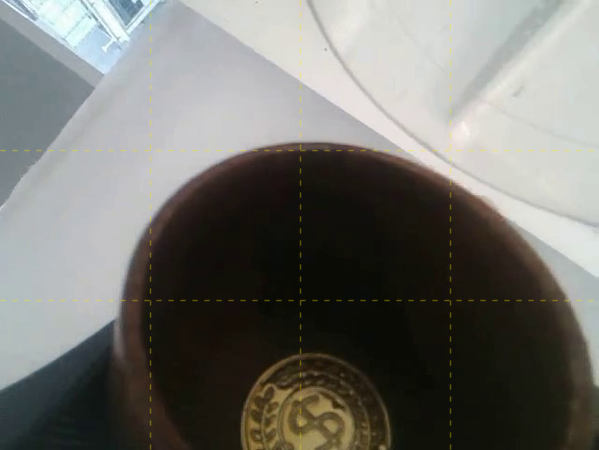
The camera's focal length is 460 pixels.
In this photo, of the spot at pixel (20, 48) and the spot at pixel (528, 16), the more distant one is the spot at pixel (20, 48).
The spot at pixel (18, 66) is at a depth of 91.8 cm.
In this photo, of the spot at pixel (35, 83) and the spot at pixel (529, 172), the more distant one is the spot at pixel (35, 83).
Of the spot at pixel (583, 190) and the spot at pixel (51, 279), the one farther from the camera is the spot at pixel (51, 279).
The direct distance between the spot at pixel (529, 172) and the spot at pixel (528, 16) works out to 17.4 cm.
